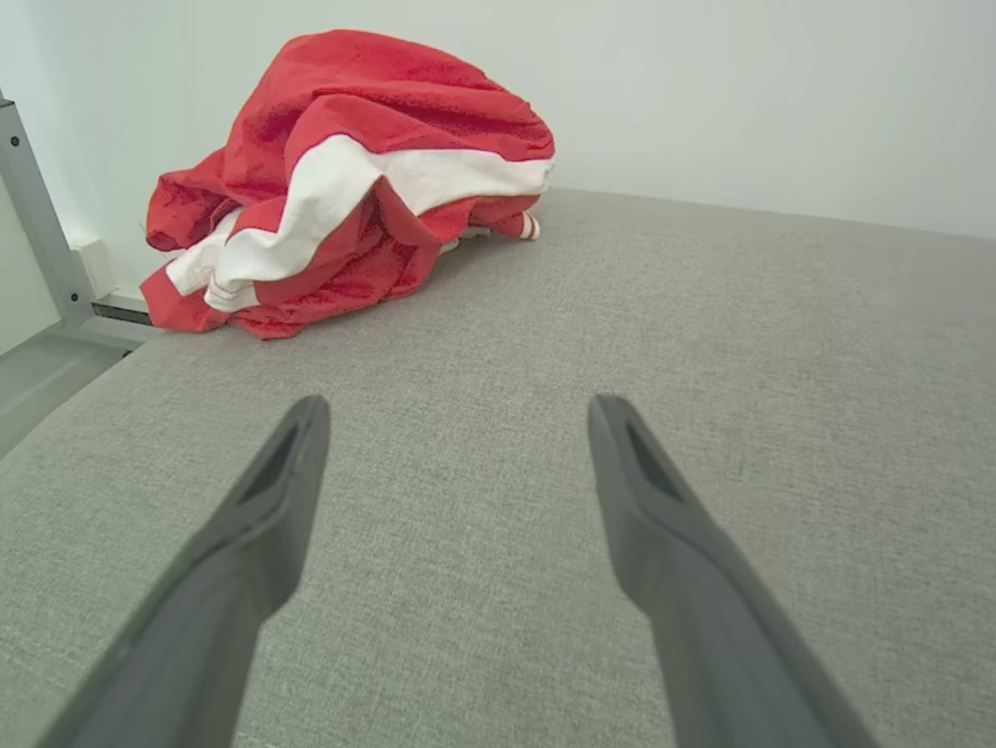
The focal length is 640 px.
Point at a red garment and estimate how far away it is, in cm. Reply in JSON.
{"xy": [311, 225], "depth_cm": 30.7}
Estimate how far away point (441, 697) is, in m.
0.201
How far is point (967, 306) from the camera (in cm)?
33.9
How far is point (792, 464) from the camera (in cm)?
25.8
